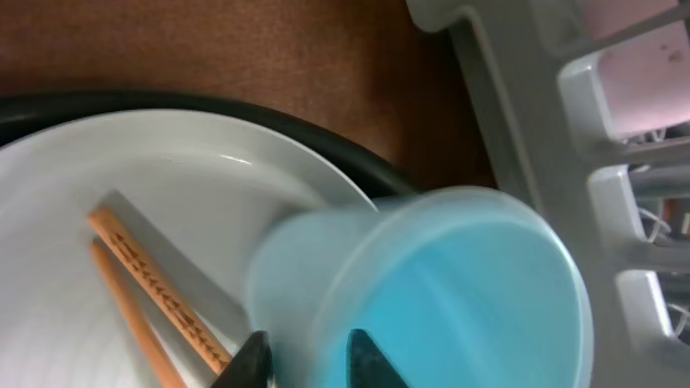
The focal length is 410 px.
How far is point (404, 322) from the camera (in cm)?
12.7
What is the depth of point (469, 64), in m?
0.183
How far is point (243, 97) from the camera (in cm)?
17.1
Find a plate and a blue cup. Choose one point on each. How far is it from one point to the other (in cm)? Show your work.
Plate: at (30, 363), depth ~ 13.4 cm
Blue cup: at (441, 271), depth ~ 11.8 cm
Offset across the image ~ 13.6 cm
Depth offset = 13.4 - 11.8 = 1.6 cm
Distance = sqrt(offset across the image**2 + depth offset**2) = sqrt(13.6**2 + 1.6**2) = 13.7 cm
